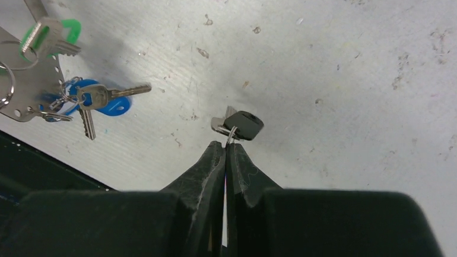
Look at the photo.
Question: Ignore everything else; how wide is the black-tagged key at (248, 123) in millimetres? Tell me briefly.
Answer: Probably around 20 mm.

Question: Guess how far the silver key at (101, 94) is from the lens. Give it in millimetres. Tell me briefly.
Answer: The camera is 191 mm from the silver key at (101, 94).

Question: So how far away from us is the black-tagged key at (248, 123) in this picture in millimetres? Tell me briefly.
Answer: It's about 154 mm away.

